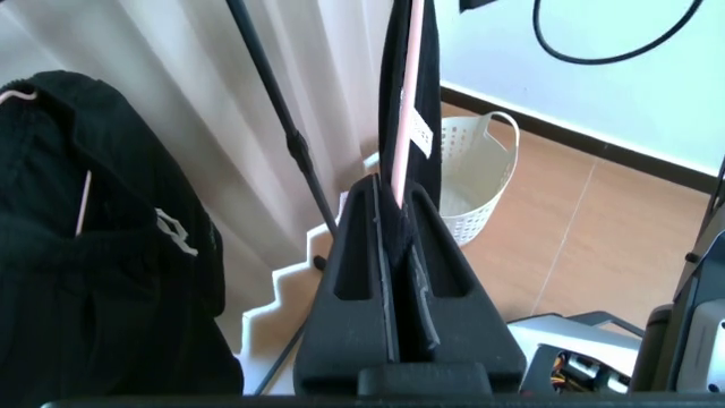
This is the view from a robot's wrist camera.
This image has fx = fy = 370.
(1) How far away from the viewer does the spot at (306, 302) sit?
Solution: 1.33 metres
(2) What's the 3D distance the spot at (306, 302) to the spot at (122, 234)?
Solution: 1.02 metres
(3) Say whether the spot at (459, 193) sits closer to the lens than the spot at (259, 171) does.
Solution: no
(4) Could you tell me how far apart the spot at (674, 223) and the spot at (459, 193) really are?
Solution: 0.74 metres
